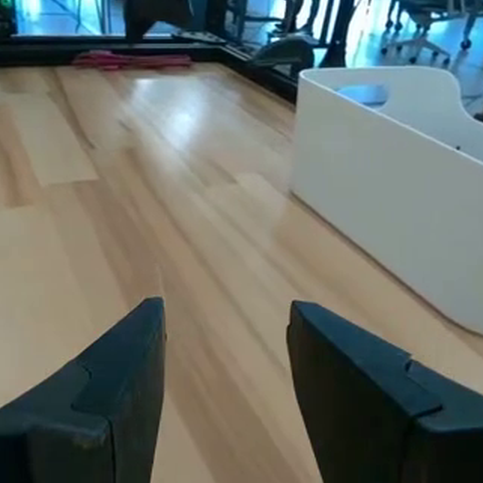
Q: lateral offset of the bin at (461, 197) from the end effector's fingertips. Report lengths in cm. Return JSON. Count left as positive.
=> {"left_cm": -11.8}
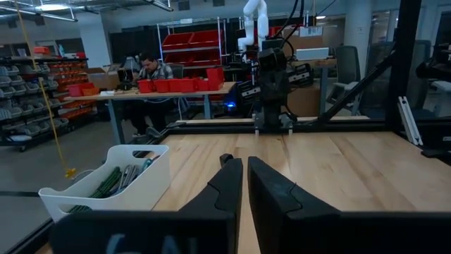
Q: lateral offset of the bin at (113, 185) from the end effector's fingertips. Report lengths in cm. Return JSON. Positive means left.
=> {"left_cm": 23.4}
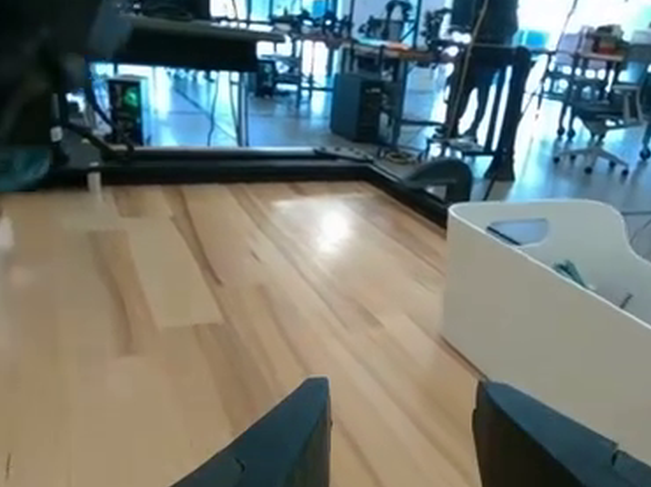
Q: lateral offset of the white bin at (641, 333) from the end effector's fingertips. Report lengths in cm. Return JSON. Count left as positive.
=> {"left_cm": -10.5}
